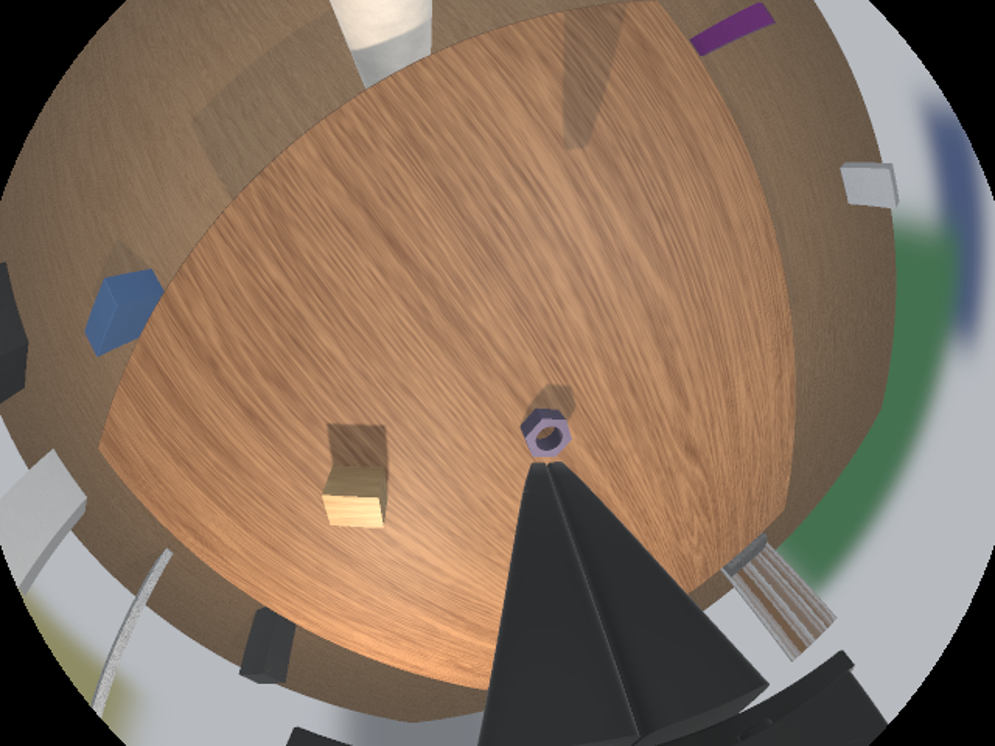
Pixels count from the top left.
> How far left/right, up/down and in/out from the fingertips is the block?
left 4.6 in, then down 2.4 in, then forward 2.5 in
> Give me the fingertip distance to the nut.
4.9 in
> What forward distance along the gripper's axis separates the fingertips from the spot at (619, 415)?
5.3 in
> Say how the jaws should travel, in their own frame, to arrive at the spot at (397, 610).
left 5.6 in, then down 10.9 in, then forward 5.2 in
